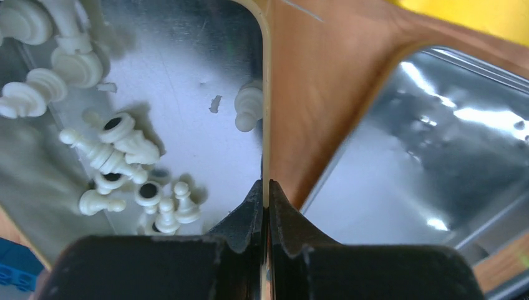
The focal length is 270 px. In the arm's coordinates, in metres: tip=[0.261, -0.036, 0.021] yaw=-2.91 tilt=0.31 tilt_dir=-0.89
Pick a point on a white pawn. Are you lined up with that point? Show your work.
White pawn: at (94, 202)
Going straight down, the gripper lands at: (269, 170)
Gap right in the image ≈ -0.113 m
Gap up in the image ≈ -0.030 m
Image right, in the arm's axes = (cos(yaw), sin(yaw)) = (cos(-2.91), sin(-2.91)) = (-0.973, -0.230)
Image up, in the arm's axes = (-sin(yaw), cos(yaw)) = (0.230, -0.973)
Move = gap right × image right + gap up × image up = -0.113 × (-0.973, -0.230) + (-0.030) × (0.230, -0.973) = (0.103, 0.055) m
Goal = tip + move = (0.261, -0.036) + (0.103, 0.055) = (0.364, 0.019) m
Length of the move = √(0.103² + 0.055²) = 0.117 m
Lined up (within 0.02 m)? 0.117 ≥ 0.02, so no
